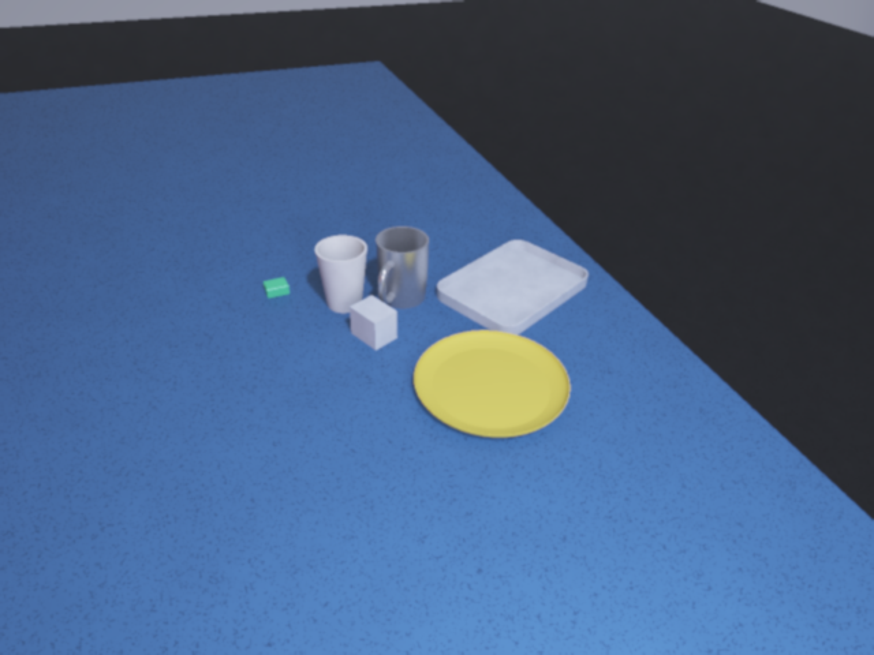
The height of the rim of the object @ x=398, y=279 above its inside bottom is 0.088 m.
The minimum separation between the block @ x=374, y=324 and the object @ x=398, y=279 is 0.007 m.
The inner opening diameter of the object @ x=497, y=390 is 0.182 m.
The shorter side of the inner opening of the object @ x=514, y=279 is 0.138 m.
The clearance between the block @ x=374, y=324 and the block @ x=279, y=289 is 0.129 m.
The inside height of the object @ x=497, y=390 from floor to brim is 0.012 m.
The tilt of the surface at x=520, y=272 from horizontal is 0°.
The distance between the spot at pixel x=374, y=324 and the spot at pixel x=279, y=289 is 0.185 m.
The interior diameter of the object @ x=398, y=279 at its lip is 0.065 m.
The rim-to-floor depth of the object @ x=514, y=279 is 0.015 m.
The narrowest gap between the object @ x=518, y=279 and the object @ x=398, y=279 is 0.015 m.
